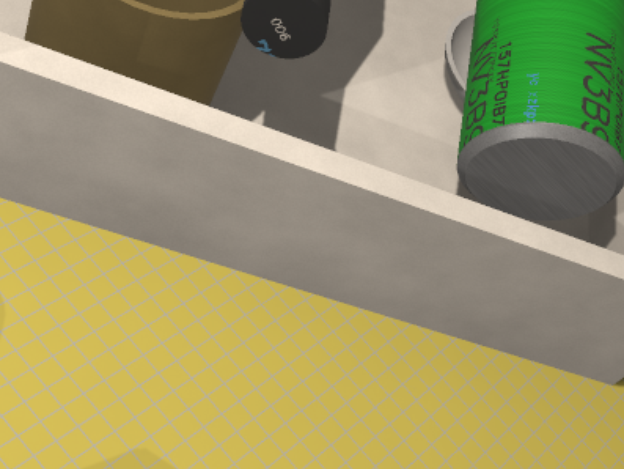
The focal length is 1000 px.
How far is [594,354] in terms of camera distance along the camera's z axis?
43.3 centimetres

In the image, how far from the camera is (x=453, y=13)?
55.0cm

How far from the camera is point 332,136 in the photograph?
0.469 meters

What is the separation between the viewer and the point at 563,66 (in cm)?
41.2

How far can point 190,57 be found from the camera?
15.32 inches

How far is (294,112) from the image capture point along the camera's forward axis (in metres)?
0.469

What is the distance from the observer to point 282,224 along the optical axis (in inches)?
15.22

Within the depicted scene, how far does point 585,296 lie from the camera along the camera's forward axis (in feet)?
1.307

